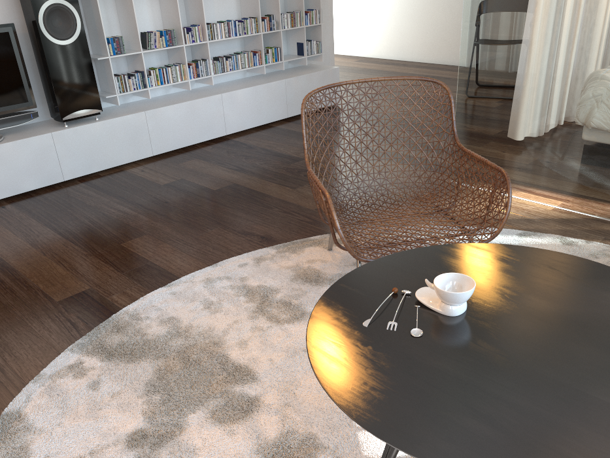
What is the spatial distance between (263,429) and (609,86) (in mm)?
2157

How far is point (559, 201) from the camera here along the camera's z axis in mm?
2947

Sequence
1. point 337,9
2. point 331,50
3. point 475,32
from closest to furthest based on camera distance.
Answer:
point 475,32, point 331,50, point 337,9

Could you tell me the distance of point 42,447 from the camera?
1.60 m

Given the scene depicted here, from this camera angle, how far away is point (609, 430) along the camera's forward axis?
36.6 inches

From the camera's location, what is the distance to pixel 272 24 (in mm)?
4733

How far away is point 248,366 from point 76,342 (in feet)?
2.17

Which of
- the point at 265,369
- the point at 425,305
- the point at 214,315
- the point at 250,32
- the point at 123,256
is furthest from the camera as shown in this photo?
the point at 250,32

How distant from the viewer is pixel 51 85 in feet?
11.6

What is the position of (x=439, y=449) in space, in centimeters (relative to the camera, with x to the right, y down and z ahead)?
(22, 36, 91)

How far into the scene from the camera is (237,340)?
2030 millimetres

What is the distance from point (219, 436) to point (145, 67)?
307 cm

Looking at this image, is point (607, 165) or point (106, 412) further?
point (607, 165)

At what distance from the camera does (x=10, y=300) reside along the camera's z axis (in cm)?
240

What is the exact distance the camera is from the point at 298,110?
195 inches

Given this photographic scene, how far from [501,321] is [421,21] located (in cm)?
638

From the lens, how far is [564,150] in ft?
9.36

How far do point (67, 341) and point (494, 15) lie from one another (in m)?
2.44

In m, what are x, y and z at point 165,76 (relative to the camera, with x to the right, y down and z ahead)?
(-0.98, -1.06, 4.18)

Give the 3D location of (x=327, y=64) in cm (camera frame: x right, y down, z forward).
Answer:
(22, -153, 557)

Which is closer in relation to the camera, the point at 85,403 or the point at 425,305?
the point at 425,305

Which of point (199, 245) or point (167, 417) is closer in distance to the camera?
point (167, 417)

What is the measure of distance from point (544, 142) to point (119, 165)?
8.82ft
